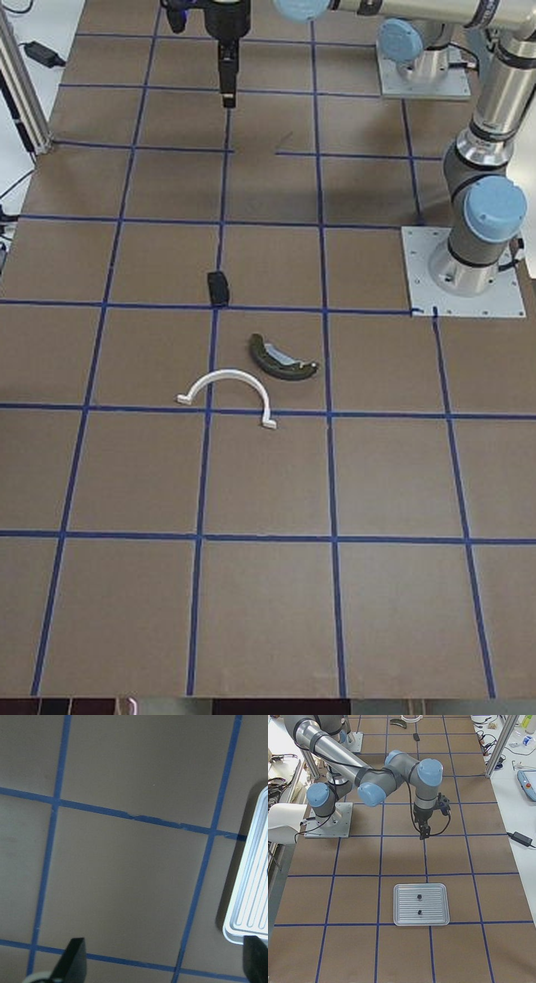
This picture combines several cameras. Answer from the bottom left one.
- I want to know how far the spot at (210, 725) is from the camera. (Unit: cm)
- about 36.6 cm
- What is the direct line distance between the spot at (210, 725) and the ribbed metal tray @ (259, 899)? (Unit: cm)
- about 27.8 cm
- Is the spot at (262, 974) nearer to the camera than the spot at (23, 851), or the other way round?
- the spot at (262, 974)
- How far does the spot at (23, 851) sit from the spot at (184, 747)? (Unit: cm)
- about 28.6 cm
- Distance between the spot at (184, 872) and the spot at (262, 974) please
(Unit: cm)
- about 29.0 cm
- distance camera the spot at (206, 829)
(Unit: cm)
- about 39.4 cm
